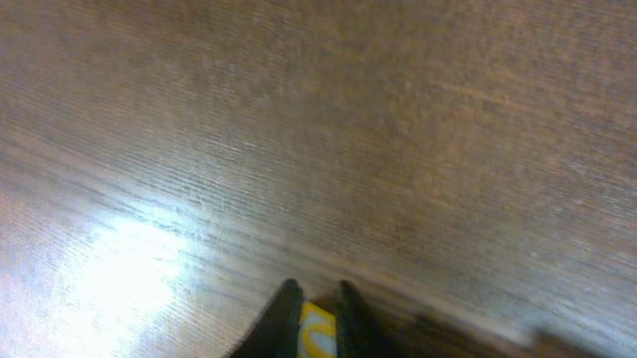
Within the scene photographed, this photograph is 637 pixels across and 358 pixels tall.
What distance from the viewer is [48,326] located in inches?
6.81

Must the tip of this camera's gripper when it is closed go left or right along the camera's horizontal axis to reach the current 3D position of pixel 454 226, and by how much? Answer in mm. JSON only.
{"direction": "right", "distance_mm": 46}

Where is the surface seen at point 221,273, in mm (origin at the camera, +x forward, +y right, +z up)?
(135, -39, -40)

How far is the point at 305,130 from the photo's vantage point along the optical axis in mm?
118

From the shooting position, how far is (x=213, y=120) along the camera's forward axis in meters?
0.13

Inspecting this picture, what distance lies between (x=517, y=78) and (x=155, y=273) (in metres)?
0.16

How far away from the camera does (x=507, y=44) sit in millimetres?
96

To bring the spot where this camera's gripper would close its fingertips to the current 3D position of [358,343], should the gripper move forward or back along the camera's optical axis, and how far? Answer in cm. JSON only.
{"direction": "back", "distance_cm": 3.6}

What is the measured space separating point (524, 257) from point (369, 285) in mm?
50

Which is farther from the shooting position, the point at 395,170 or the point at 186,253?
the point at 186,253

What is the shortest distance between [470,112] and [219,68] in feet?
0.30

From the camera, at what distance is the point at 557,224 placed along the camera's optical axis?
9.7 centimetres

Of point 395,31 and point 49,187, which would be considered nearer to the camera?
point 395,31

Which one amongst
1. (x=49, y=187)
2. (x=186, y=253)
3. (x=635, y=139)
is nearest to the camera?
(x=635, y=139)

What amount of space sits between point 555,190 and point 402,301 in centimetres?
6.0

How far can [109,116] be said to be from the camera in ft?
0.47

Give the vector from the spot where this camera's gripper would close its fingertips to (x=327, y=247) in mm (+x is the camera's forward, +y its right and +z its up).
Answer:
(25, 5, 9)

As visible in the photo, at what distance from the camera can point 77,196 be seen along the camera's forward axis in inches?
6.14

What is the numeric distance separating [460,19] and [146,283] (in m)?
0.17

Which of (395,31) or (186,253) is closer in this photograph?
(395,31)

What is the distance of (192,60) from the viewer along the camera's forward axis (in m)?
0.13

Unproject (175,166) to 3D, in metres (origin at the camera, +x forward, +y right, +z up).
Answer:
(0.136, -0.059, 0.005)

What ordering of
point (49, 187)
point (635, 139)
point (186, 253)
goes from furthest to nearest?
point (49, 187), point (186, 253), point (635, 139)

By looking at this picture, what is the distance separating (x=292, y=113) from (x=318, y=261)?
0.06 metres

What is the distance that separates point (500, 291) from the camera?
0.10 meters

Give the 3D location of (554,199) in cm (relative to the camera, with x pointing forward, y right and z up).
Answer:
(9.6, 7.2, -0.6)

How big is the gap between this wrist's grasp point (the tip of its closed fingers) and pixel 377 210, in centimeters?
3.7
